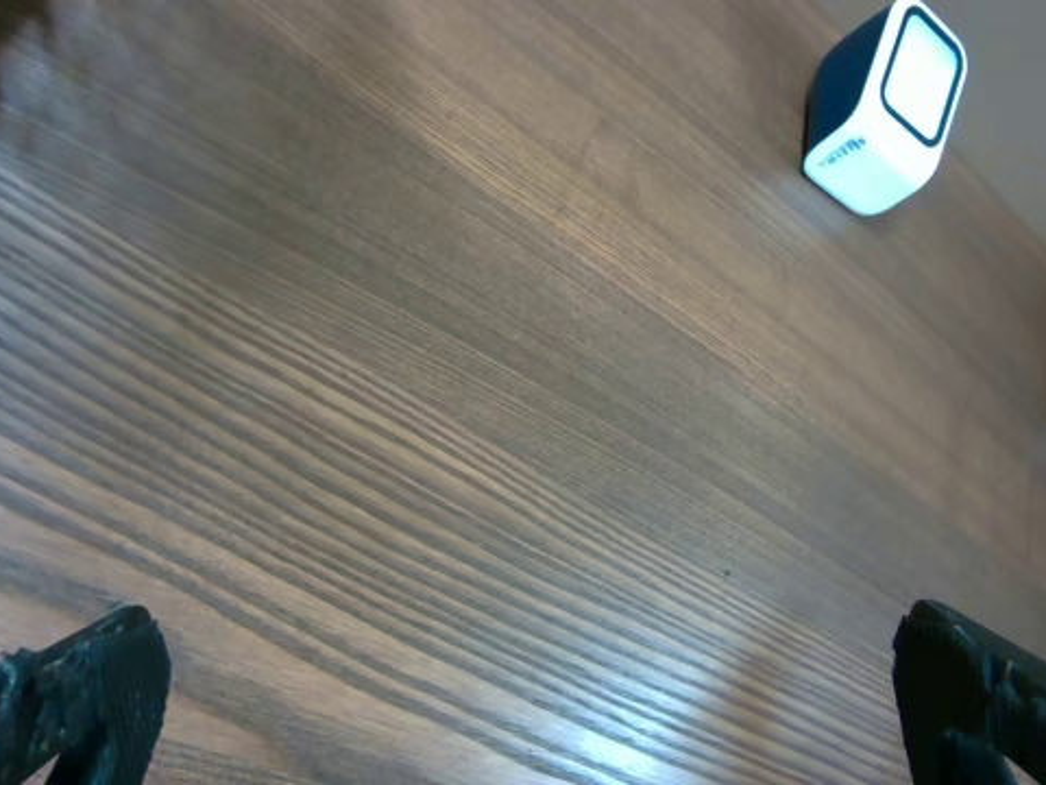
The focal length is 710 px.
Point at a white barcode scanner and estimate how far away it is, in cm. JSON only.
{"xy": [888, 83], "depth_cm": 48.4}
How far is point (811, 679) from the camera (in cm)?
39.7
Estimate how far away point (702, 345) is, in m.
0.42
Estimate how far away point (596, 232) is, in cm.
39.6
